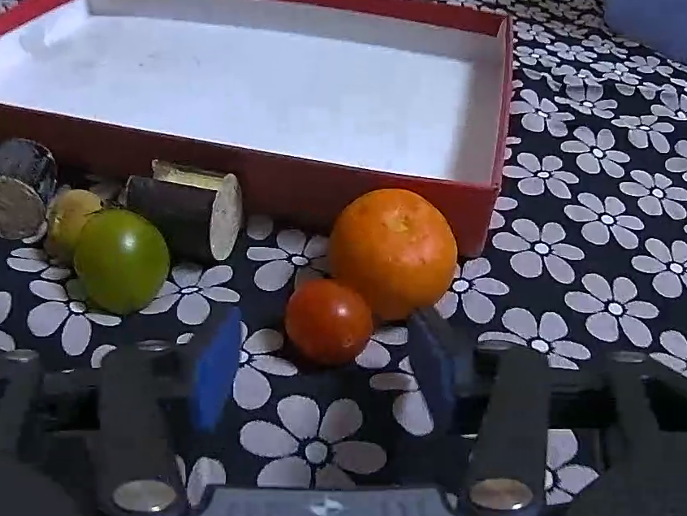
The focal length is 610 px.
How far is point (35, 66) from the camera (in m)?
0.36
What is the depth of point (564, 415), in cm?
8.4
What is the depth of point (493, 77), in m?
0.34
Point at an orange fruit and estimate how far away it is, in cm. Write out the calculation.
Location: (391, 240)
Endpoints: (347, 207), (442, 294)
Apparent size = sqrt((442 - 347)^2 + (294 - 207)^2) = 129 px
True size ≈ 4.1 cm
Depth = focal length * true size / apparent size = 610 * 4.1 / 129 = 19.4 cm
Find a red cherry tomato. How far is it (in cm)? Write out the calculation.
Location: (327, 318)
Endpoints: (291, 295), (363, 347)
Apparent size = sqrt((363 - 291)^2 + (347 - 295)^2) = 89 px
True size ≈ 2.6 cm
Depth = focal length * true size / apparent size = 610 * 2.6 / 89 = 17.8 cm
